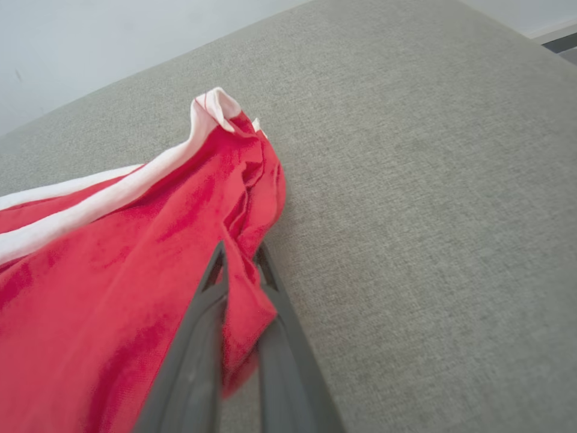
The distance from the camera to the spot at x=425, y=133 comes out to 6.9 inches.
Of the pair the spot at x=508, y=397 and the spot at x=138, y=21, the one farther out is the spot at x=138, y=21.
The spot at x=325, y=38 lies at roughly 9.9 inches from the camera.
The z-distance from the camera to the spot at x=98, y=313 is 4.7 inches.
